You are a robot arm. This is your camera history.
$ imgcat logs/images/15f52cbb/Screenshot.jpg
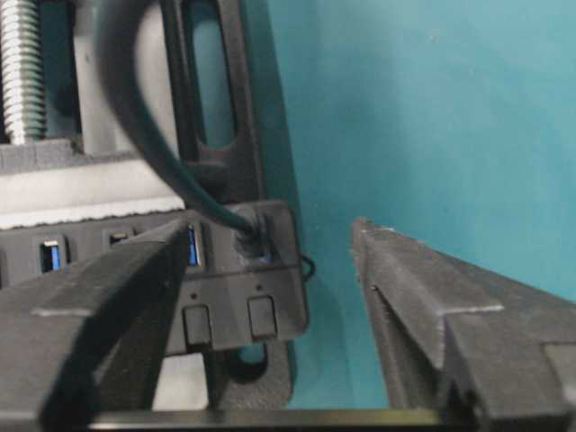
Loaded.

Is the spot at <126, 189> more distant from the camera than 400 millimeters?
No.

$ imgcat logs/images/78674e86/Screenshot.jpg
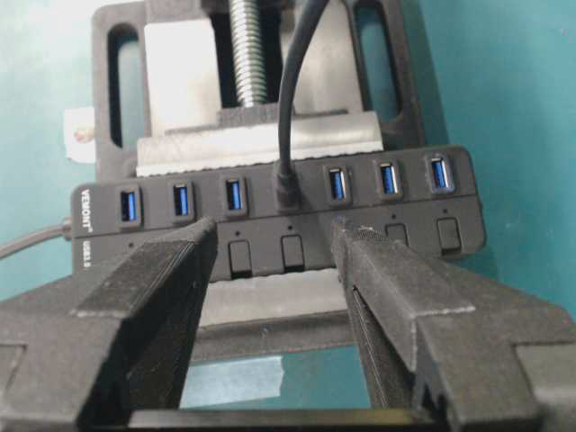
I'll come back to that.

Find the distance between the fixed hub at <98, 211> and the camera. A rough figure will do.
Approximately 231 millimeters.

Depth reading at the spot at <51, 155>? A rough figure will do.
Maybe 298 millimeters.

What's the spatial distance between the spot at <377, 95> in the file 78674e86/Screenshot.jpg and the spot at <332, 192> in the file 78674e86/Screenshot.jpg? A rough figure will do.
About 95 millimeters apart.

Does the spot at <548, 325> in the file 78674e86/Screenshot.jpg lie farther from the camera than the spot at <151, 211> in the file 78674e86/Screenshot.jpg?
No.

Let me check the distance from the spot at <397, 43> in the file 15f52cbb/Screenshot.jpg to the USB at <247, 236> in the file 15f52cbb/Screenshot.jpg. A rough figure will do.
Around 148 millimeters, point to point.

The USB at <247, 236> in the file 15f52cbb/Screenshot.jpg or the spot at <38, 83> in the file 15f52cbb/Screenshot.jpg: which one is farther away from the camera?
That would be the spot at <38, 83> in the file 15f52cbb/Screenshot.jpg.

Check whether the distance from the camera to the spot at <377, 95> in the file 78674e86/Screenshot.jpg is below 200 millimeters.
No.

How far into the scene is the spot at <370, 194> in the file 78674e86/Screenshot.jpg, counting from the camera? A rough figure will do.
It's 234 millimeters away.

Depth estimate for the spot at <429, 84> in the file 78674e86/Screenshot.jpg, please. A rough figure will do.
Around 307 millimeters.

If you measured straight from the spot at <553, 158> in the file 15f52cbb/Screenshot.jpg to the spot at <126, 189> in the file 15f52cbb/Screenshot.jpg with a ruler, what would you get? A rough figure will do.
About 192 millimeters apart.

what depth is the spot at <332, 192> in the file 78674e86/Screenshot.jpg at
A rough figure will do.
235 millimeters from the camera.

